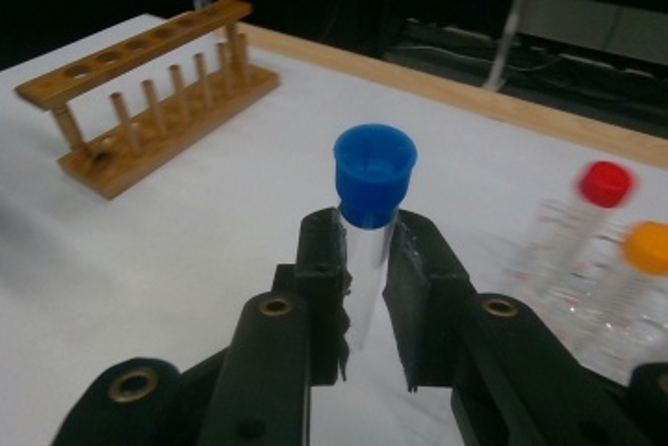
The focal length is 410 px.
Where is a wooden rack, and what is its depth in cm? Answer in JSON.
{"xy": [110, 162], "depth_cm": 35.3}
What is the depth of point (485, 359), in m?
0.061
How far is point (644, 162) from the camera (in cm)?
41.6
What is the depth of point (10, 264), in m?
0.294
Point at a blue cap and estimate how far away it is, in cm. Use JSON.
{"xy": [375, 151], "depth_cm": 6.8}
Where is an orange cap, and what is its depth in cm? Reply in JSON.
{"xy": [655, 246], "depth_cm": 15.6}
